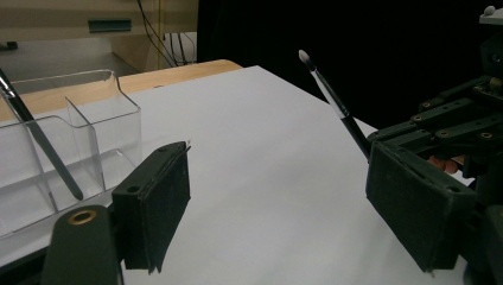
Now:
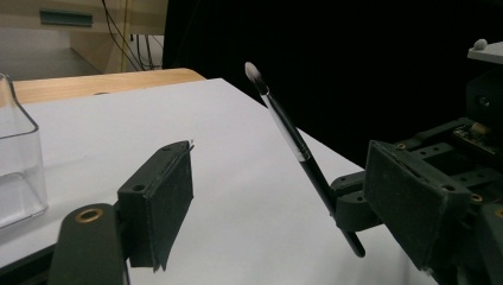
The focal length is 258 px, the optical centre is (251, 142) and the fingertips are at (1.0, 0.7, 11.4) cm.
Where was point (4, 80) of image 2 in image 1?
[111, 75]
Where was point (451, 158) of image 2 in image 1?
[470, 109]
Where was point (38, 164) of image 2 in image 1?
[138, 139]
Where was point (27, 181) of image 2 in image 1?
[125, 154]
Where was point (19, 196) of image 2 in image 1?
[122, 165]
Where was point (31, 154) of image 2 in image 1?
[130, 132]
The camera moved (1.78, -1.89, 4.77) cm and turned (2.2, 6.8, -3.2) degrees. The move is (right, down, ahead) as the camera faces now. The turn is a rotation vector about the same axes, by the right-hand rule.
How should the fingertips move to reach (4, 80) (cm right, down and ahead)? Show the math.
In image 1: (111, 75)
Lens distortion: small
Without the rotation = (111, 75) rotated by (-2.2, -6.8, 3.2) degrees = (74, 72)
Disparity in x = 74 - 4 = 70 px
Pixels from centre = 74 - 251 = -177 px
Depth = (focal length * move right - pixels from centre * move ahead) / disparity = (258 * 1.78 - (-177) * 4.77) / 70 = (459.24 - (-844.29)) / 70 = 1303.53 / 70 = 18.6 cm
Right of the camera ~ -18.0 cm
Down from the camera ~ -4.5 cm
Offset = (right, down, depth) - fingertips = (-18.0, -4.5, 18.6) - (1.0, 0.7, 11.4) = (-19.0, -5.2, 7.2) cm
Between the fingers? no
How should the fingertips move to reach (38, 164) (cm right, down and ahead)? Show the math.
In image 1: (138, 139)
Lens distortion: small
Without the rotation = (138, 139) rotated by (-2.2, -6.8, 3.2) degrees = (99, 141)
Disparity in x = 99 - 38 = 61 px
Pixels from centre = 99 - 251 = -152 px
Depth = (focal length * move right - pixels from centre * move ahead) / disparity = (258 * 1.78 - (-152) * 4.77) / 61 = (459.24 - (-725.04)) / 61 = 1184.28 / 61 = 19.4 cm
Right of the camera ~ -16.2 cm
Down from the camera ~ 1.7 cm
Offset = (right, down, depth) - fingertips = (-16.2, 1.7, 19.4) - (1.0, 0.7, 11.4) = (-17.2, 1.0, 8.0) cm
Between the fingers? no
